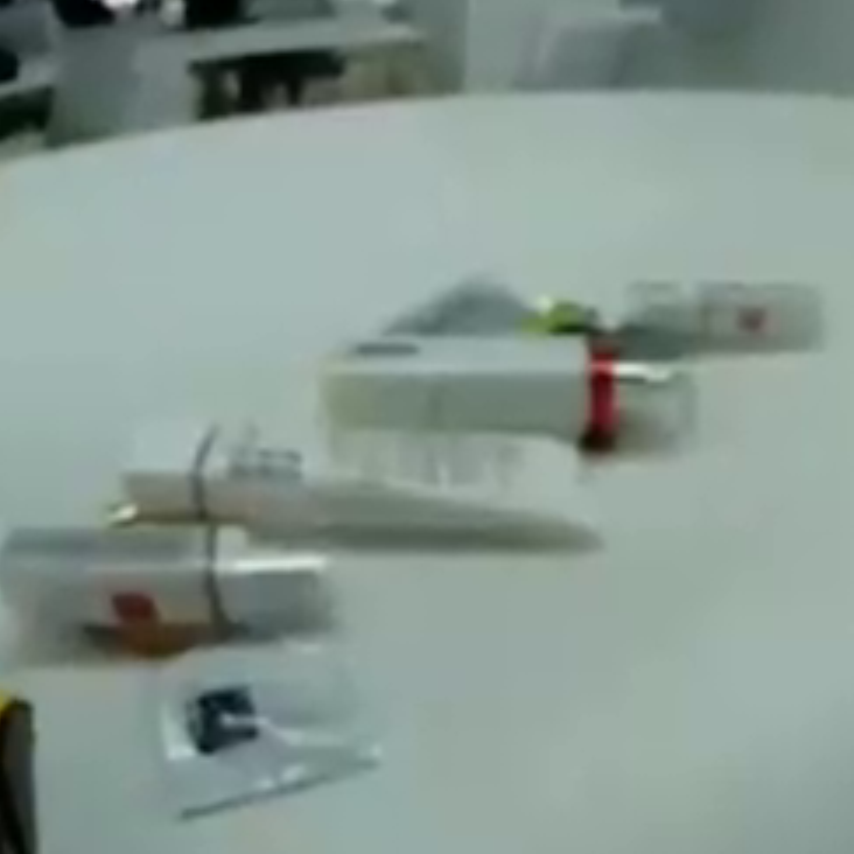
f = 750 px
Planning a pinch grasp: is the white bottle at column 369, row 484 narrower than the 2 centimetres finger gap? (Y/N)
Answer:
N
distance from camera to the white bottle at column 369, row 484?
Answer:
0.279 metres
